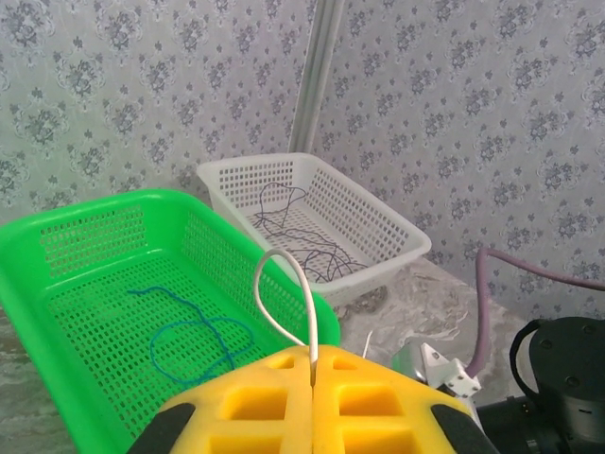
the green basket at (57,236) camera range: 0.47 m
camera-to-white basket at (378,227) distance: 0.65 m
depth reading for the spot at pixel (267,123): 0.84 m
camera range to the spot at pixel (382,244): 0.65 m
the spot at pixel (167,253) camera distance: 0.58 m
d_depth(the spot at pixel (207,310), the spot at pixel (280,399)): 0.43 m
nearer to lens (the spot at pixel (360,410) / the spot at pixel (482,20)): the spot at pixel (360,410)
